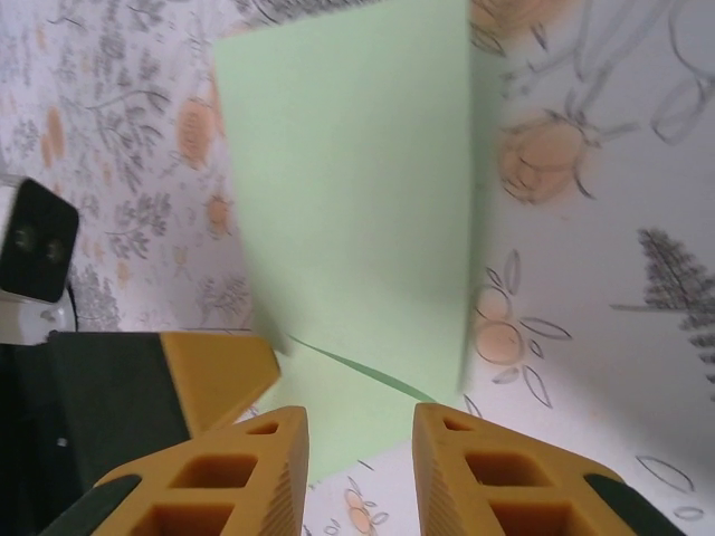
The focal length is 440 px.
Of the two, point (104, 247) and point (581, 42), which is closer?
point (581, 42)

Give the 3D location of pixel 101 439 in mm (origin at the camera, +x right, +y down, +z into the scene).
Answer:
(-75, 50, 128)

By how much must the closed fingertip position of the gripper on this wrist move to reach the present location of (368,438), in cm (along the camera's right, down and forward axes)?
(0.3, 2.4, 5.5)

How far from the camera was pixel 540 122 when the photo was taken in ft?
0.304

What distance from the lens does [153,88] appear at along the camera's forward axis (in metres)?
0.212

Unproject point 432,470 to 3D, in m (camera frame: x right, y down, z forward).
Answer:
(0.013, 0.035, 0.074)

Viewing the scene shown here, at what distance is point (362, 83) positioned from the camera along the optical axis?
12.3cm

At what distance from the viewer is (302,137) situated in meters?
0.145

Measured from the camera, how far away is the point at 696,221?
77 millimetres

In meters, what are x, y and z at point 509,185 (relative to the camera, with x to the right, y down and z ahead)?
(0.034, -0.018, 0.100)

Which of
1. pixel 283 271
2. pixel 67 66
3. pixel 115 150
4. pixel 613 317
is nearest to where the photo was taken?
pixel 613 317

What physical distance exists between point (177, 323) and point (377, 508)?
148mm

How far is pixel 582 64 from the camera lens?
8.5 centimetres

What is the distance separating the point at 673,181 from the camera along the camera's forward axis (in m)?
0.079

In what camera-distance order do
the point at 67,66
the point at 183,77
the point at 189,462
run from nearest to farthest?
the point at 189,462, the point at 183,77, the point at 67,66

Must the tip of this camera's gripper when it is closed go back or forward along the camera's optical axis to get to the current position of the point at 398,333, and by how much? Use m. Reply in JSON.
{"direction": "forward", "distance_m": 0.037}

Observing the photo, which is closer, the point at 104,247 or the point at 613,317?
the point at 613,317

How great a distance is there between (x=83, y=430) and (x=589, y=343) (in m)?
0.138

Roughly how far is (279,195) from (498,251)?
0.277 feet

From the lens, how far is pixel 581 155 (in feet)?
0.290

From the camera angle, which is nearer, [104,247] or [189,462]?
[189,462]

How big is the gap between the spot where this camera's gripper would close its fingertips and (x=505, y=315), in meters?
0.043

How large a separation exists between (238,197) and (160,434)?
0.092 m

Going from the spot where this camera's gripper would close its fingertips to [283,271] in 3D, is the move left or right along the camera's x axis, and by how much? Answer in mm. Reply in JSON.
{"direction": "left", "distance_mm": 29}

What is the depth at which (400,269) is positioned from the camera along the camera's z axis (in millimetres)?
126

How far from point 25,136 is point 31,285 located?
334 millimetres
